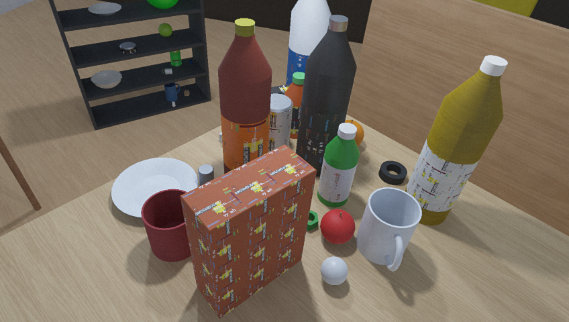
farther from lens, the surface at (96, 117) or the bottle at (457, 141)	The surface at (96, 117)
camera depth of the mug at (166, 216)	62.7 centimetres
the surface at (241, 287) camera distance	51.4 centimetres
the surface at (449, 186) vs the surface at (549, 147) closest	The surface at (449, 186)
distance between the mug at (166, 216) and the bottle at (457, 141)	48.6 centimetres
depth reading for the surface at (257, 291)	56.0 centimetres
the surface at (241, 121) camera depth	61.3 centimetres
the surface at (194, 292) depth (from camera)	55.4 centimetres
